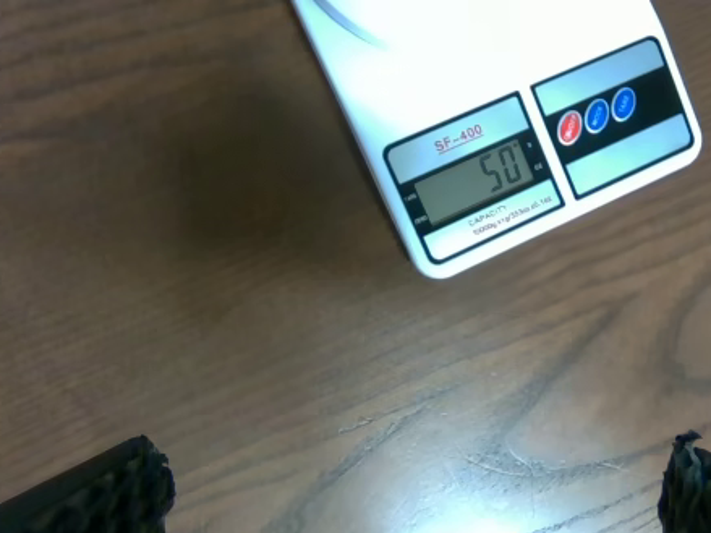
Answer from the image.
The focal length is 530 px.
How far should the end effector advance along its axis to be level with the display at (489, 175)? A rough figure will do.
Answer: 16cm
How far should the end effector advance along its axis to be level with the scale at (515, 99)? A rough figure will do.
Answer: 17cm
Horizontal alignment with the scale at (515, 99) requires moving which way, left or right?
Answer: right
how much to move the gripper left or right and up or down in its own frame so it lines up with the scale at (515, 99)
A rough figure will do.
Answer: right by 4cm, up by 5cm
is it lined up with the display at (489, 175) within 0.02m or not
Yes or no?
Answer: no
